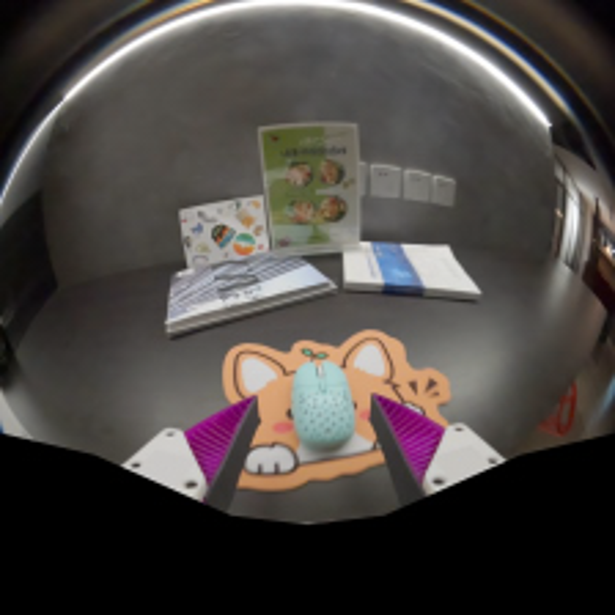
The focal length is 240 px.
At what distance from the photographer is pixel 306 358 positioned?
0.970ft

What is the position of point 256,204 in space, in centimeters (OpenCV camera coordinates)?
(-12.5, -24.9, 54.1)

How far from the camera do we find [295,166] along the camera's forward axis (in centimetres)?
44.8

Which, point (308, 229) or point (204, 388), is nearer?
point (204, 388)

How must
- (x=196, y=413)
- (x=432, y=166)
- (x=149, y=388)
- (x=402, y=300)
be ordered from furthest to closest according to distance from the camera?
(x=432, y=166), (x=402, y=300), (x=149, y=388), (x=196, y=413)

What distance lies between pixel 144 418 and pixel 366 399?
0.853ft

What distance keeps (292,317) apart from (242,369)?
0.126 meters

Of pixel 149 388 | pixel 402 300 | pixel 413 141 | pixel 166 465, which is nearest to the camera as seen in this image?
pixel 166 465

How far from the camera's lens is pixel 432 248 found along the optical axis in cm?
56.5

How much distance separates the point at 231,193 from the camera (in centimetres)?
52.6

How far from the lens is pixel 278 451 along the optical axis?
0.194 meters

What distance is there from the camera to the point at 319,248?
55.9 centimetres

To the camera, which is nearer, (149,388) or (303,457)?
(303,457)

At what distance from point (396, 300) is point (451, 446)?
35.8 centimetres

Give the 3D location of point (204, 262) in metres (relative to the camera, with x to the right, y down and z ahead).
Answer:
(-0.250, -0.108, 0.537)

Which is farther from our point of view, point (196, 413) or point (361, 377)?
point (361, 377)

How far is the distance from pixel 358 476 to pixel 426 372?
0.518 ft

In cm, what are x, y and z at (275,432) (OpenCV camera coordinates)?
(-3.1, 12.3, 21.1)

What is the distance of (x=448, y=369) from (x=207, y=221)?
1.869ft

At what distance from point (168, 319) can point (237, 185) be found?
0.367m

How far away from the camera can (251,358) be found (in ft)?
0.966

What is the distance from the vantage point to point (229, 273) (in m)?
0.486

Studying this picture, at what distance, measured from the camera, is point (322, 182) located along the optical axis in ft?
1.558
